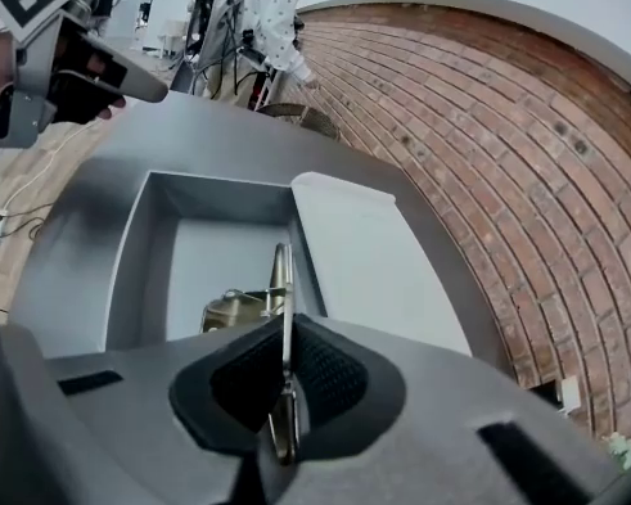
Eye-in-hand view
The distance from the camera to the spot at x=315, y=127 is 0.929 meters.
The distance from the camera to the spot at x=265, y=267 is 0.183 meters.
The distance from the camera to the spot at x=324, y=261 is 0.133 meters.
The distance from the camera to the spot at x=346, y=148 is 0.494 meters.
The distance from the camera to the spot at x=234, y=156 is 0.251 meters.
